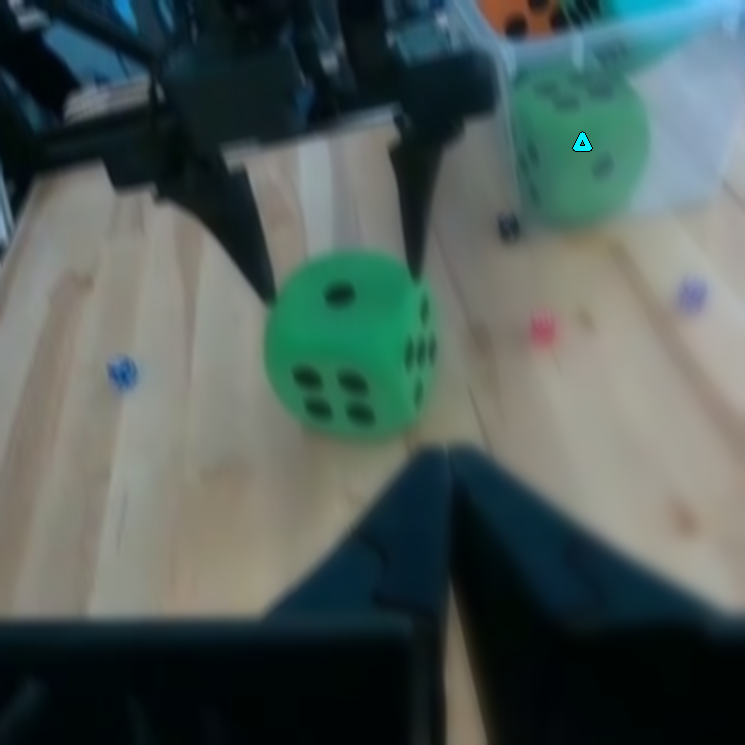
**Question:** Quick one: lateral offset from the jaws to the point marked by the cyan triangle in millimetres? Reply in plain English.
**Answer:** Roughly 108 millimetres to the right for the point marked by the cyan triangle.

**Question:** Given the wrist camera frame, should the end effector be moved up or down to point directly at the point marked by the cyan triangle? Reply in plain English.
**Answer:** In the picture, up.

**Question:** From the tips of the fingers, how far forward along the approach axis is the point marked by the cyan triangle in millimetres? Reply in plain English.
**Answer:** Something like 353 millimetres.

